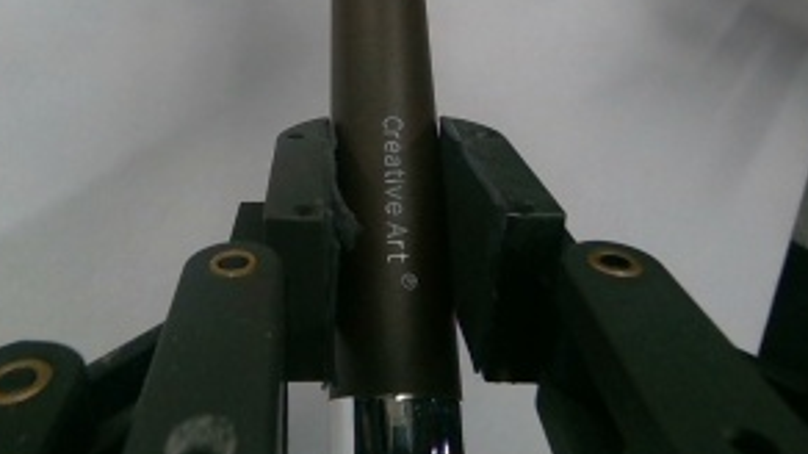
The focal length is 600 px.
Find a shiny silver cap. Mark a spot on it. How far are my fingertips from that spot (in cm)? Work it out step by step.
Where the fingertips would meet: at (378, 197), depth ≈ 11.2 cm
Shiny silver cap: at (394, 433), depth ≈ 7.7 cm
Forward = object depth - fingertip depth = 7.7 - 11.2 = -3.5 cm
Right of the fingertips ≈ -0.1 cm
Down from the fingertips ≈ 2.8 cm
Distance = √(forward² + right² + down²) = √((-3.5)² + (-0.1)² + 2.8²) = 4.5 cm
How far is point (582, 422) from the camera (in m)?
0.07
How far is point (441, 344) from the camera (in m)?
0.08
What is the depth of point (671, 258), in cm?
20.6
